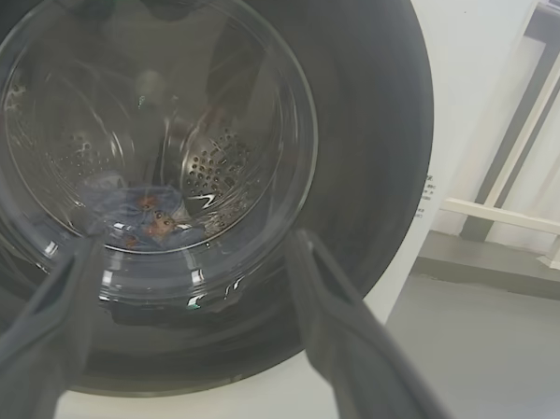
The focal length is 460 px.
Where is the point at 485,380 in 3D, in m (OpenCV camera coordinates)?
(0.471, 0.396, 1.127)

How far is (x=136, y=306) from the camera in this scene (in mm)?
436

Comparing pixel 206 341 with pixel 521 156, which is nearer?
pixel 206 341

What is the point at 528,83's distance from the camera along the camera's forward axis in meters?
1.621

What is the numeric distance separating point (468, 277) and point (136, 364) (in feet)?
4.731

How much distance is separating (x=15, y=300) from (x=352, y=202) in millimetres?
320

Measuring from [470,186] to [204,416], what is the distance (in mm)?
1448

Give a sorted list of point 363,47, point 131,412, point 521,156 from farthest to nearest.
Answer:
point 521,156, point 131,412, point 363,47

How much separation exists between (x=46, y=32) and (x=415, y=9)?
0.956 feet

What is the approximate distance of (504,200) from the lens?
1.786 m

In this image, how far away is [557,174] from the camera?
1750mm

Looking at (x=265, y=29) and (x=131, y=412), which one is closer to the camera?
(x=265, y=29)

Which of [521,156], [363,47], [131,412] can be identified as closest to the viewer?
[363,47]

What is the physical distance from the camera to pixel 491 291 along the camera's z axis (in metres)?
1.649

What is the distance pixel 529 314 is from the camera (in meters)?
1.573

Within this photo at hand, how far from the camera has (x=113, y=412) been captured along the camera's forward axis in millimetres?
493

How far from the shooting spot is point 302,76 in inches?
15.30

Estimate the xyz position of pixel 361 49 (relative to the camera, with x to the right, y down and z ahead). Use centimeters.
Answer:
(6.5, -12.7, 37.0)

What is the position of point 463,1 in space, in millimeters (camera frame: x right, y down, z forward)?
(157, -179, 406)

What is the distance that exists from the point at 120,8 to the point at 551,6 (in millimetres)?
1595

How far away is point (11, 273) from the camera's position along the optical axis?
37.8cm

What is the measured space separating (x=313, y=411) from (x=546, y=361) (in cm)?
100.8
